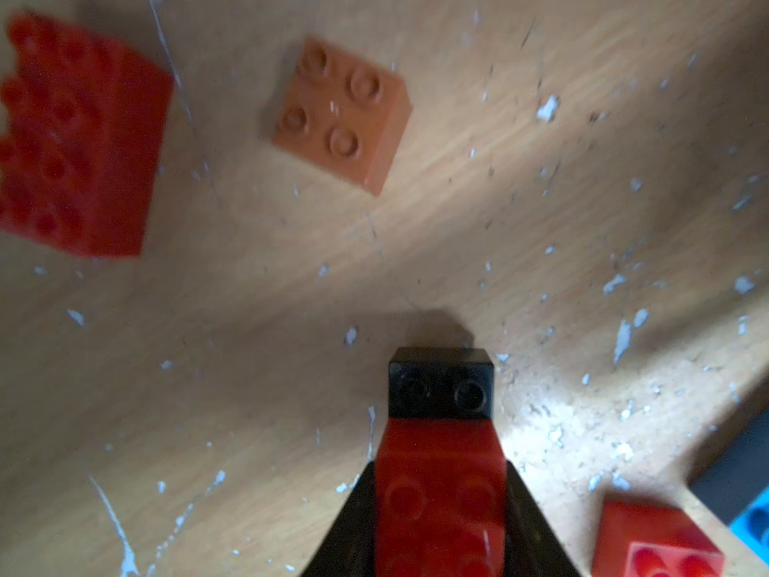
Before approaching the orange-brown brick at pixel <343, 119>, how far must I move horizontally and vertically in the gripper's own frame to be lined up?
26 mm left; 88 mm up

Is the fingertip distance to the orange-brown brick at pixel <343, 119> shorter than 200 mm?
Yes

